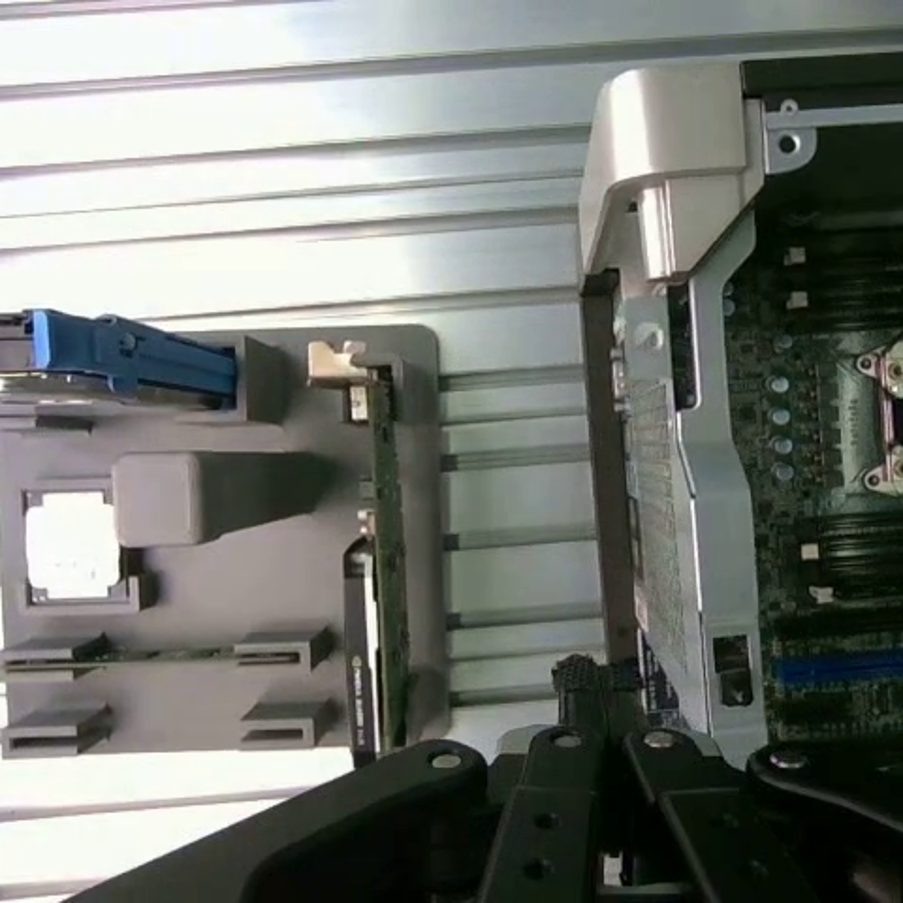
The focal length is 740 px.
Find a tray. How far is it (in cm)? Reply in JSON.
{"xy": [200, 497], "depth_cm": 22.6}
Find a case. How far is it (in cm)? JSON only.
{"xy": [681, 473], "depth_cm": 21.2}
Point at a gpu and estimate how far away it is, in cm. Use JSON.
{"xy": [382, 565], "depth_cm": 29.5}
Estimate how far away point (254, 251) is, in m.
0.368
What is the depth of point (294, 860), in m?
0.080
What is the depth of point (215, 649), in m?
0.357
